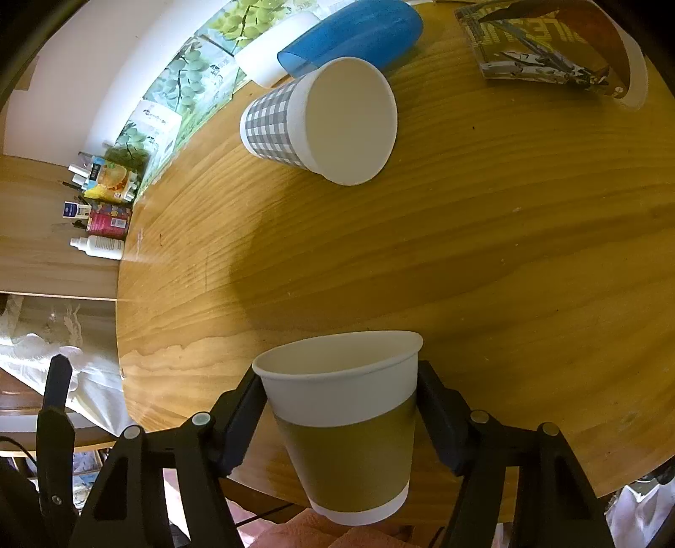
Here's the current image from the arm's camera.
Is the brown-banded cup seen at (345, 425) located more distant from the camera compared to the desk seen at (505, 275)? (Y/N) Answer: N
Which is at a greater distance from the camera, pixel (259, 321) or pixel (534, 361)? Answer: pixel (259, 321)
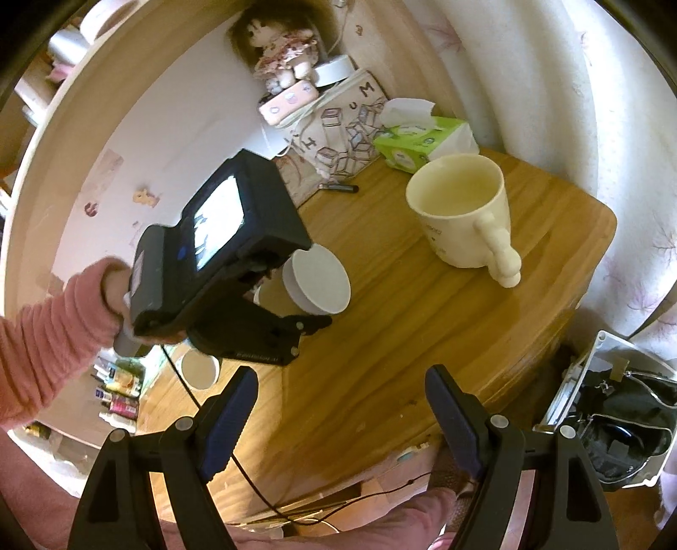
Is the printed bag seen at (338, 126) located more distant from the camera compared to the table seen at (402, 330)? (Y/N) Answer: Y
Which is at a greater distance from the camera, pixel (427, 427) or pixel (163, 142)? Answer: pixel (163, 142)
